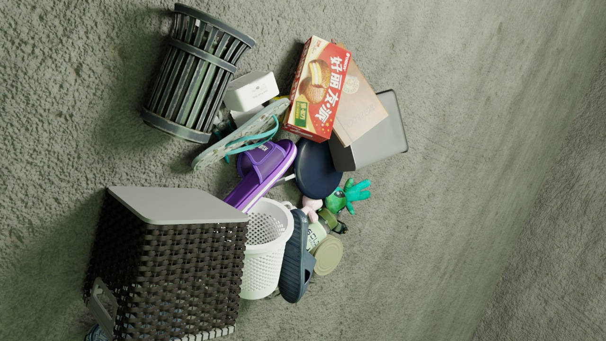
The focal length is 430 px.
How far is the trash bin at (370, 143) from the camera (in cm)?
124.0
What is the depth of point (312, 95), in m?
1.031
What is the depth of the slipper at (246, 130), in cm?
98.9
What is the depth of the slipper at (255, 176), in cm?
103.4
